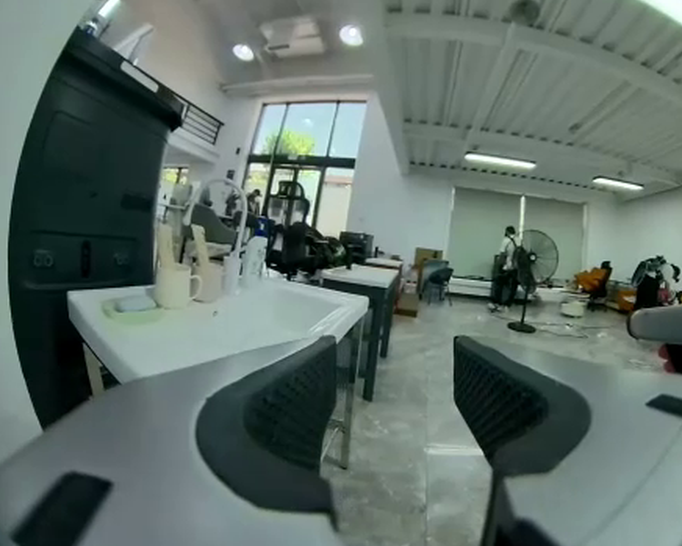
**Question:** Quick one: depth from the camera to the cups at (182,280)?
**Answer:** 21.4 inches, roughly.

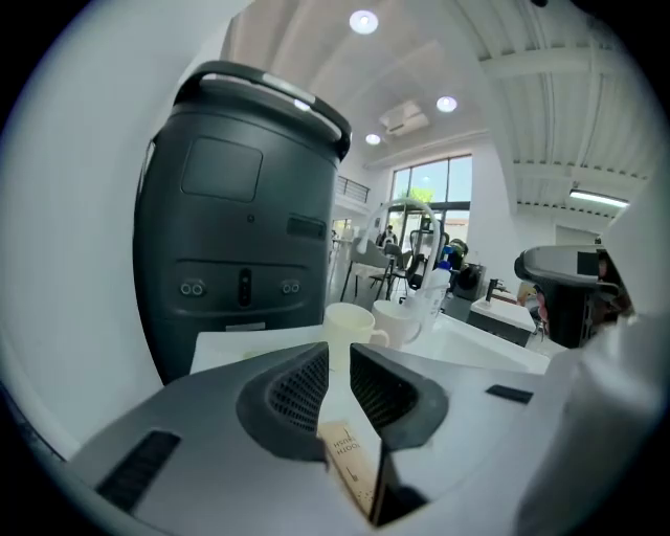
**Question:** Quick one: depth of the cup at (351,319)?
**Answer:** 10.0 inches, roughly.

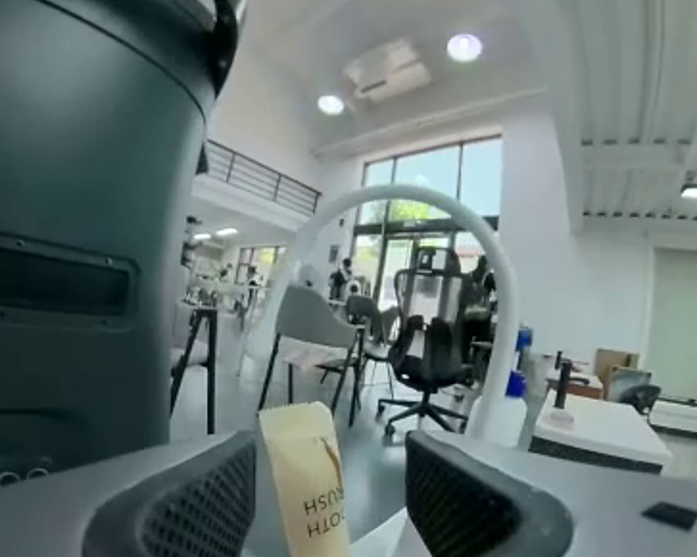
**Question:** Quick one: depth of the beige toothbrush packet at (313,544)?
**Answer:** 4.4 inches, roughly.

